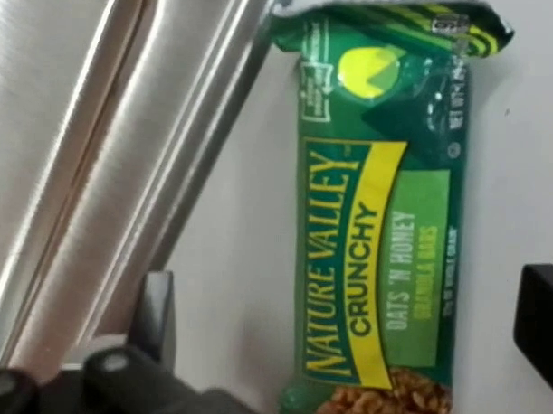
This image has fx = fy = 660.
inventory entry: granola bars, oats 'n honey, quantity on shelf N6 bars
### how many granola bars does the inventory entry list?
the entry lists N6 bars.

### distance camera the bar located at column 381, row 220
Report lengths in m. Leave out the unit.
0.168

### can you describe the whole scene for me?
a green and yellow nature valley crunchy oats 'n honey packet sits on a plain light surface. long, shiny silver metal runs diagonally along the left side. black parts, likely from the gripper, poke in at the bottom left and right edge.

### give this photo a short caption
granola bar beside brushed metal

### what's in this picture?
a green nature valley granola bar wrapper lies on a pale surface next to some shiny brushed metal, with black gripper parts at the edges.

